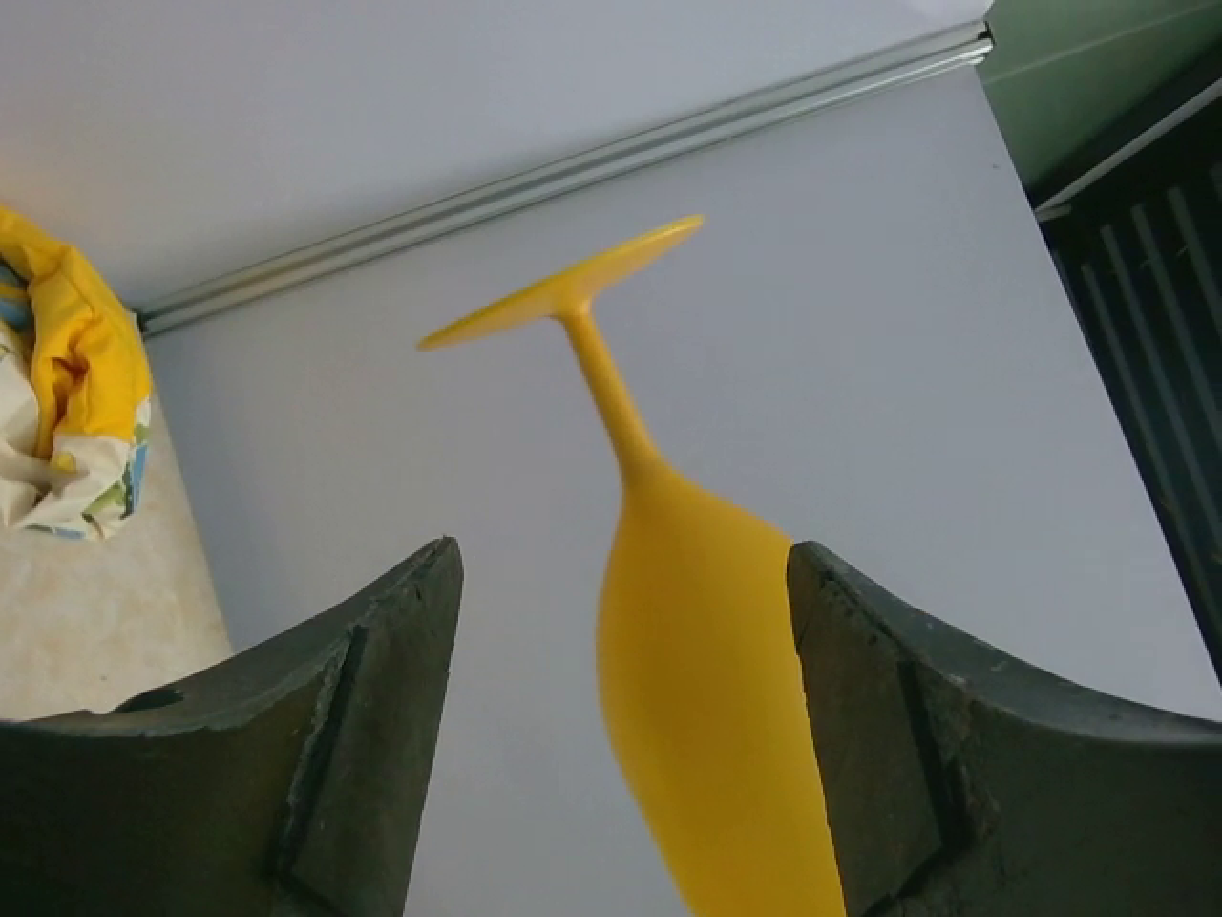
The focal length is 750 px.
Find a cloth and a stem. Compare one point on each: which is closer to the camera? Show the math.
Cloth: pixel (73, 363), depth ≈ 52.0 cm
Stem: pixel (634, 447), depth ≈ 18.3 cm
Compare the depths: 18.3 < 52.0
Closer to the camera: stem
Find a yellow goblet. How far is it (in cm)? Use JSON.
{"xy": [701, 696], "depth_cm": 17.0}
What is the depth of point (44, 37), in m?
0.446
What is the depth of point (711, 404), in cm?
79.6
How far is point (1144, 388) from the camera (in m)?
2.595
